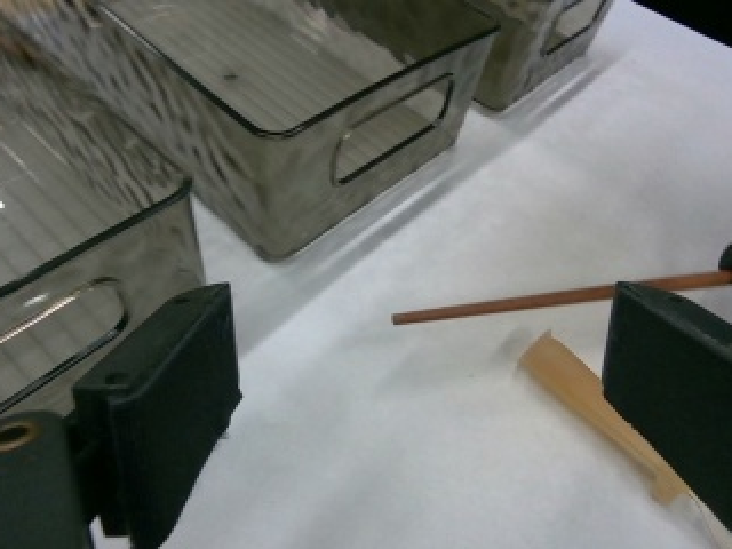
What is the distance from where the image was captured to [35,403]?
163mm

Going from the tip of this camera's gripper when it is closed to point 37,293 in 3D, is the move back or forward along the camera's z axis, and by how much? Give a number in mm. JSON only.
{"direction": "forward", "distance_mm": 21}

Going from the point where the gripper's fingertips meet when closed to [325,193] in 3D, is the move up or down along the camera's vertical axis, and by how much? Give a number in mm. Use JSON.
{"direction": "up", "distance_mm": 44}

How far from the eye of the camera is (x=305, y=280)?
0.235 meters

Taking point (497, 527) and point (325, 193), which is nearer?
point (497, 527)

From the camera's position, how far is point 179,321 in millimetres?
83

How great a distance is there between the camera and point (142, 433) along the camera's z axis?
0.065 meters

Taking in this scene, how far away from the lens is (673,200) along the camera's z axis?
1.005 ft

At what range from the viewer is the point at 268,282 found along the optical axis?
23.1 centimetres

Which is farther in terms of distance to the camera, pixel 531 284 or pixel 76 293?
pixel 531 284

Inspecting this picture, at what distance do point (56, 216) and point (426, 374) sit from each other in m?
0.185

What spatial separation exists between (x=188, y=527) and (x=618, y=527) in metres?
0.158

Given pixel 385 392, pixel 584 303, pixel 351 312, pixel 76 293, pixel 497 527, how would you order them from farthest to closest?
pixel 584 303 > pixel 351 312 > pixel 385 392 > pixel 497 527 > pixel 76 293

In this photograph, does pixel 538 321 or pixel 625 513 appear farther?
pixel 538 321

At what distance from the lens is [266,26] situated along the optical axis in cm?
35.5

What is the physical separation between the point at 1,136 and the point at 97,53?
0.229ft

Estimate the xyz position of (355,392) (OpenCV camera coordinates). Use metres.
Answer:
(-0.004, 0.049, 0.205)

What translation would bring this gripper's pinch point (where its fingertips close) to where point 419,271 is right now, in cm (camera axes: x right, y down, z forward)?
(1.4, -0.9, 13.3)

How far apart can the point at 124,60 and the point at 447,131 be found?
0.540 feet

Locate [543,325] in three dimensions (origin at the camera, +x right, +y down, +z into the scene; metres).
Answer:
(0.086, 0.025, 0.236)

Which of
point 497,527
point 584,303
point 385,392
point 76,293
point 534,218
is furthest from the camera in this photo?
point 534,218

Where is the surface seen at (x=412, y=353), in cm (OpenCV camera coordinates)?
(2.1, 3.5, 21.9)

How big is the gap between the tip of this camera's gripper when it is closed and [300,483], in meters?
0.104

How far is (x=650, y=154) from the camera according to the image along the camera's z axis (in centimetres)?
33.2

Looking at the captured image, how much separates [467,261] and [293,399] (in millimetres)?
113

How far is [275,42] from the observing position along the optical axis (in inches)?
13.59
